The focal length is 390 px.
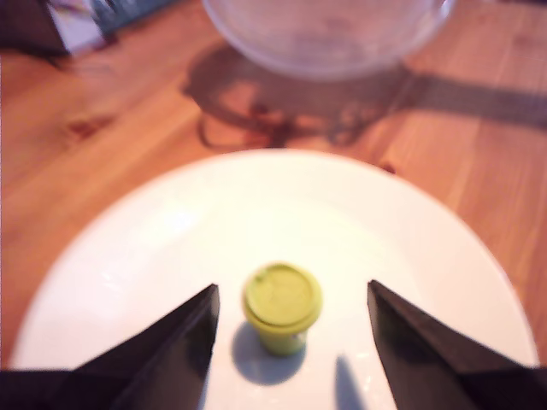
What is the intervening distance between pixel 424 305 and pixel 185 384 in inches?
4.55

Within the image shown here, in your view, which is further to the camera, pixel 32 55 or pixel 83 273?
pixel 32 55

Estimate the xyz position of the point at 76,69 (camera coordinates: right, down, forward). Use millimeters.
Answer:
(-182, -127, 344)

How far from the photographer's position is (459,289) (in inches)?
6.86

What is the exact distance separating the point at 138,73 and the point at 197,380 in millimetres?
305

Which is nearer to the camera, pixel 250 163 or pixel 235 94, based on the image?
pixel 250 163

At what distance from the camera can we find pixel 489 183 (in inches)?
9.46

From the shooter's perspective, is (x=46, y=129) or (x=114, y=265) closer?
(x=114, y=265)

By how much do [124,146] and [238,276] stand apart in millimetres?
144

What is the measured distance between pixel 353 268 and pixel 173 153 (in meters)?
0.149

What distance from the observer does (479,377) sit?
0.228ft

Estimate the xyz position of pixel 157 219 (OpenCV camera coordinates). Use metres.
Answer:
(-0.065, 0.004, 0.202)

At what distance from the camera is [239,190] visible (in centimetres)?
21.9

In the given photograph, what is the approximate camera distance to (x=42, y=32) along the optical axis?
0.349 metres

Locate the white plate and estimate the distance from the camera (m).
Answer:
[171,231], 0.200 m

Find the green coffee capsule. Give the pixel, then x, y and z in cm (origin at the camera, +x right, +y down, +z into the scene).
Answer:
(281, 306), at (0.0, 3.3, 13.7)

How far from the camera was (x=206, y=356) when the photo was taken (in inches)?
4.49

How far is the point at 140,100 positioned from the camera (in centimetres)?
31.0

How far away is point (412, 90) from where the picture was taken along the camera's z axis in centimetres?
31.4
